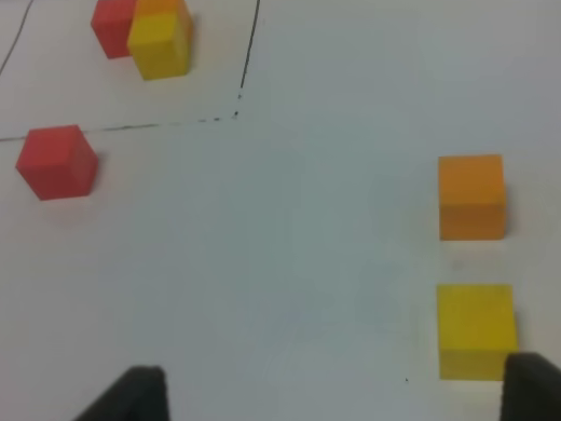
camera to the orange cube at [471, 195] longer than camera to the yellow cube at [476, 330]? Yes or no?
yes
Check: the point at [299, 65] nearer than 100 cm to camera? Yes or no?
yes
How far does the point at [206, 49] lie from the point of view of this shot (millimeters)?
627
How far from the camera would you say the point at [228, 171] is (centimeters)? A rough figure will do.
52
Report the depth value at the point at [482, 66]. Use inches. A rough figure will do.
21
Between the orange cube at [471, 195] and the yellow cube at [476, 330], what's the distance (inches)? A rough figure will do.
4
